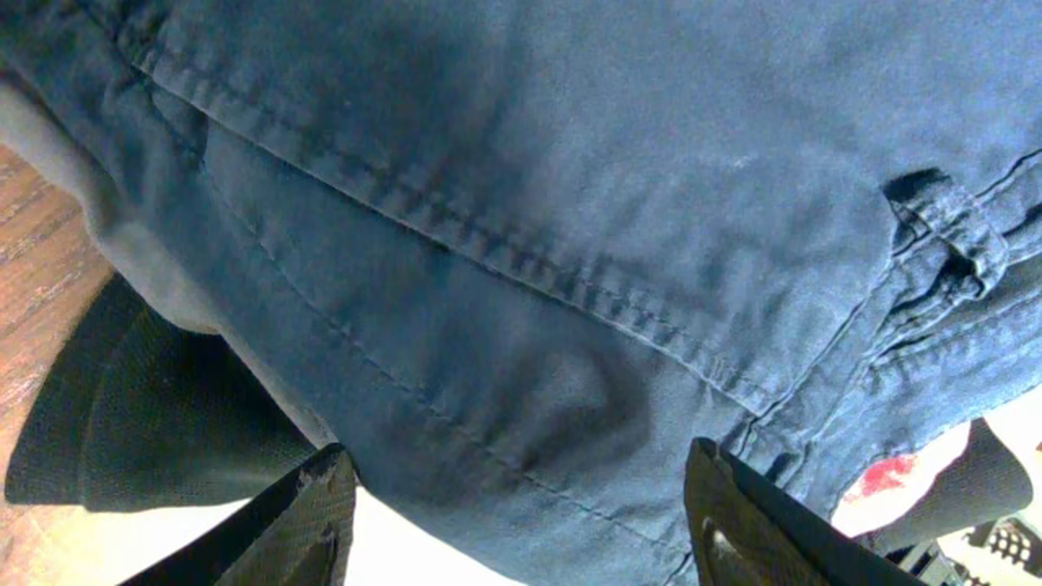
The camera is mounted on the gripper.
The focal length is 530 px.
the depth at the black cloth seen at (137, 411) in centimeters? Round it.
12 cm
